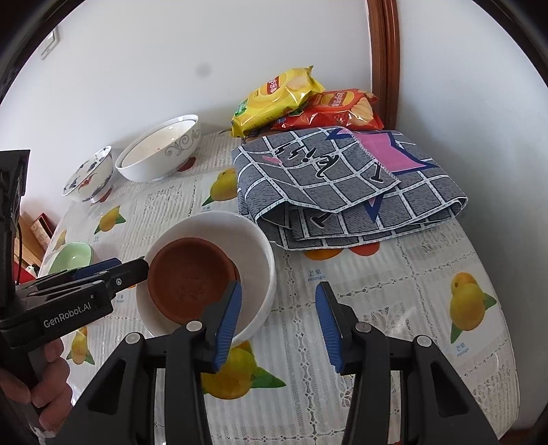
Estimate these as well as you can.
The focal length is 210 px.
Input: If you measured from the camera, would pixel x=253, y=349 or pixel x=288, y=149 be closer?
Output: pixel x=253, y=349
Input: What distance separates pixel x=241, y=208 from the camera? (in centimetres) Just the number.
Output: 23.4
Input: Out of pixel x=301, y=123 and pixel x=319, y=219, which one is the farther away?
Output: pixel x=301, y=123
